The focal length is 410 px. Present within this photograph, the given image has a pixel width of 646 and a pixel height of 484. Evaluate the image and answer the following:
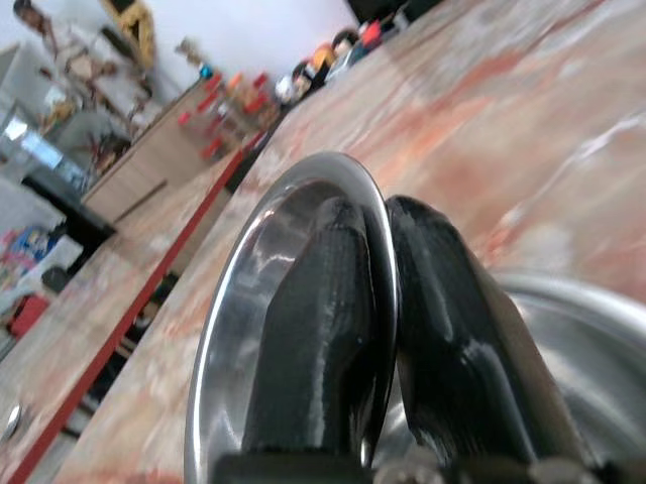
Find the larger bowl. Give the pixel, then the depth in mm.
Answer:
(565,334), 128 mm

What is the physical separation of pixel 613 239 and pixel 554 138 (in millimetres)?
98

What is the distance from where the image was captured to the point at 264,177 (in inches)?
26.04

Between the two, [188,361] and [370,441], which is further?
[188,361]

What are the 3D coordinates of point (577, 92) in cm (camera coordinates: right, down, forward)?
(17.2, -9.6, 27.1)

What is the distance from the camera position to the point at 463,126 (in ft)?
1.121

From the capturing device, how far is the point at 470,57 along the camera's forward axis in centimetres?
43.1

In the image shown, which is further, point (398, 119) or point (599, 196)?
point (398, 119)

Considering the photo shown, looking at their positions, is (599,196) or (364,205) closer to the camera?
(364,205)

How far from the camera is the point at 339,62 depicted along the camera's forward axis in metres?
1.386

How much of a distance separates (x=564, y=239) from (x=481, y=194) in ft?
0.244

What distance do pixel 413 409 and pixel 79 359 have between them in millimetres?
749

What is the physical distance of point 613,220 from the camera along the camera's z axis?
18.8 centimetres

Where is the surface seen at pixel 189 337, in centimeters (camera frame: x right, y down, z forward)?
(-14.0, 10.7, 42.9)

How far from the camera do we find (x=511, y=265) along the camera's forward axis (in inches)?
8.20

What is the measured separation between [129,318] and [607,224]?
68.7 centimetres

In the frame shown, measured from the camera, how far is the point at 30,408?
656 millimetres

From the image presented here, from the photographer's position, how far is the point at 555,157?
24.3 centimetres
